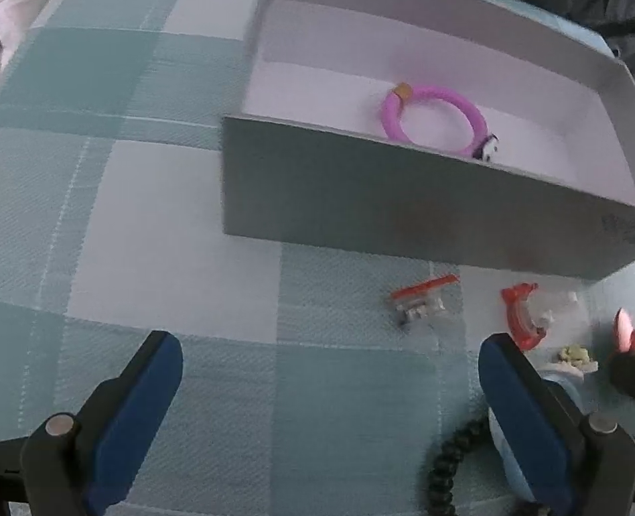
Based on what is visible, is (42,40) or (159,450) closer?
(159,450)

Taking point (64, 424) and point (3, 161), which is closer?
point (64, 424)

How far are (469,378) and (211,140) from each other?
136 millimetres

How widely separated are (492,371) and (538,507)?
7.8 centimetres

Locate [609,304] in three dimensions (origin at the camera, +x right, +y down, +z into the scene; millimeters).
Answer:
(143, 25, 166)

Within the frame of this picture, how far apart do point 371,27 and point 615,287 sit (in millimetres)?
175

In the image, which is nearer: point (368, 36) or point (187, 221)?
point (187, 221)

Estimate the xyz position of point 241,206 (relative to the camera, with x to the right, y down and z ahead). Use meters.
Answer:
(-0.024, -0.016, 0.126)

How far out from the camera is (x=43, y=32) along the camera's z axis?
0.162 meters

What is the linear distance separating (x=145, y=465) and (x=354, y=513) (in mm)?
68

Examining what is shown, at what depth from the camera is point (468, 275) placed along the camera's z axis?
0.157m

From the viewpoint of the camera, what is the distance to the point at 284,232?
14.1 cm

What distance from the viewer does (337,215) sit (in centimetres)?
12.8

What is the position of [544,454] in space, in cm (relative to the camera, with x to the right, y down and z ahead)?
(4.6, 4.1, 6.9)

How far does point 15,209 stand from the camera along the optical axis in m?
0.129

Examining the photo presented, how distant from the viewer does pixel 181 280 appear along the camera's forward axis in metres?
0.135

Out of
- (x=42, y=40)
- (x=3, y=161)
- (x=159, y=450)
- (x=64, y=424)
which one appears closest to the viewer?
(x=64, y=424)

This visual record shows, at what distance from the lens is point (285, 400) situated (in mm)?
127

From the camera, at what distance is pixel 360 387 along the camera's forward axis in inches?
5.25

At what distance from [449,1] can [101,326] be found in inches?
7.21

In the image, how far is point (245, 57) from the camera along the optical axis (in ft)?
0.326

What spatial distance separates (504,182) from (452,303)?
6.0 cm

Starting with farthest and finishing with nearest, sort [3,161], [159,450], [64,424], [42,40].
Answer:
[42,40]
[3,161]
[159,450]
[64,424]
